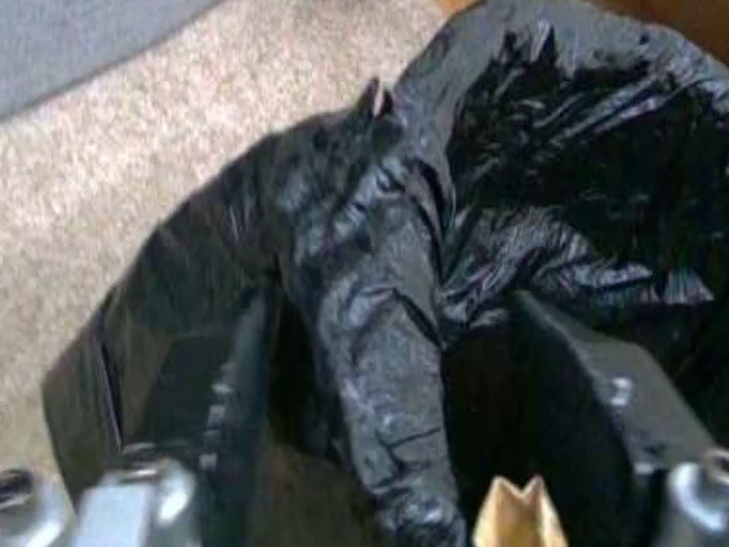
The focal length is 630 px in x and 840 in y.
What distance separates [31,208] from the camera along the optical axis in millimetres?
378

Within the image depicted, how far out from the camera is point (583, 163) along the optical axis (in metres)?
0.199

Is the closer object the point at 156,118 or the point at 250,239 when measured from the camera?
the point at 250,239

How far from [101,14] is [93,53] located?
0.024m

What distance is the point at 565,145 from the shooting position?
0.191m

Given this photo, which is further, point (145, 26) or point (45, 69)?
point (145, 26)

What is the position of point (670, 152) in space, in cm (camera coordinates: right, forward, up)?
(9.7, 20.5, 2.8)

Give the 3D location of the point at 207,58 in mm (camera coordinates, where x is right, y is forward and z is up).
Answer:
(-127, 516, 130)

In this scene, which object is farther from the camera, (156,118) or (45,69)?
(156,118)

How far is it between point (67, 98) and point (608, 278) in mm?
364

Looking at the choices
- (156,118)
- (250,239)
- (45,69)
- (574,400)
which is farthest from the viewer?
(156,118)

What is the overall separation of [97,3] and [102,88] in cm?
5.4

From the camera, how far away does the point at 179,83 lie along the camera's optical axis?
1.604ft

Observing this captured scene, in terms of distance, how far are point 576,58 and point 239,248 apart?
10.0 centimetres

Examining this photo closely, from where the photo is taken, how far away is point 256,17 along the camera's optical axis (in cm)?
57.1

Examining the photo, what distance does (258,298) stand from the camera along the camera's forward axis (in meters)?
0.118

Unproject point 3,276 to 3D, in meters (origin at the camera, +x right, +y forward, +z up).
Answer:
(-0.205, 0.350, -0.001)

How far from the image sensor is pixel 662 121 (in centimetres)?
19.7

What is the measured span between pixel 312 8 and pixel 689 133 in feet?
1.547

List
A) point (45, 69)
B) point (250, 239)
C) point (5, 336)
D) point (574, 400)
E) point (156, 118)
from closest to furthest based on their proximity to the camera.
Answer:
point (574, 400)
point (250, 239)
point (5, 336)
point (45, 69)
point (156, 118)

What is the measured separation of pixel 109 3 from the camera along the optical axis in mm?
418

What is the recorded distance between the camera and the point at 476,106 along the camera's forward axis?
0.533 ft

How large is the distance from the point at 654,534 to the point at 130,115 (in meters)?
0.436
